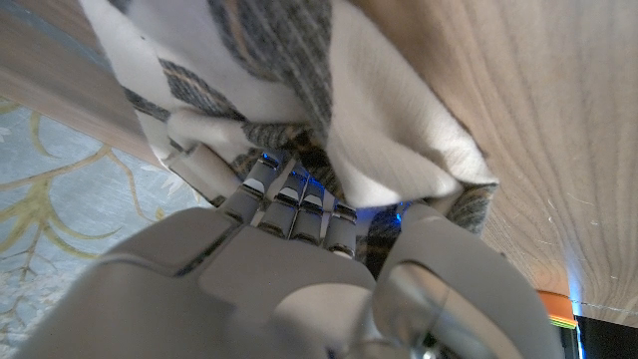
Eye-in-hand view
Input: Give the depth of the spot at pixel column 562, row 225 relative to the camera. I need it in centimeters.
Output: Maybe 18.9 centimeters.
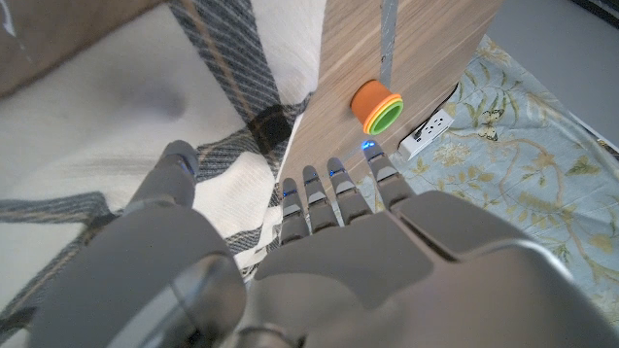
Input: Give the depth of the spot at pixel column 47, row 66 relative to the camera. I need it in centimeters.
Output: Maybe 10.1 centimeters.
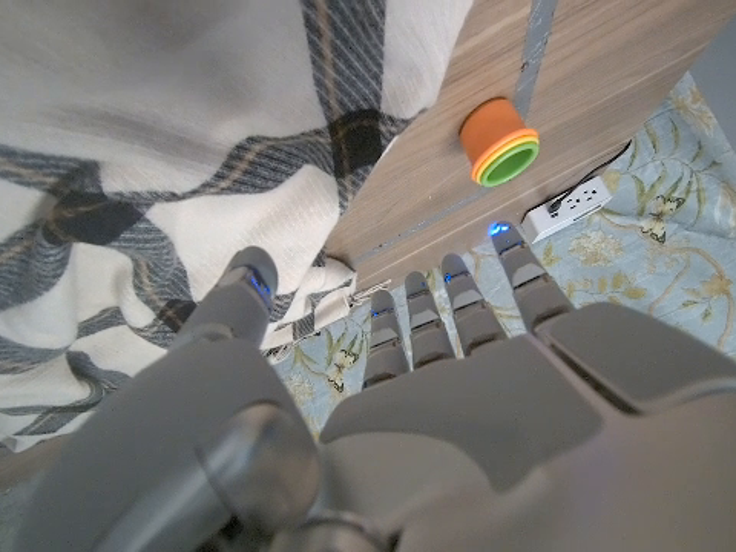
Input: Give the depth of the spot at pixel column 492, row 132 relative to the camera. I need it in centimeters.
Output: Maybe 26.0 centimeters.
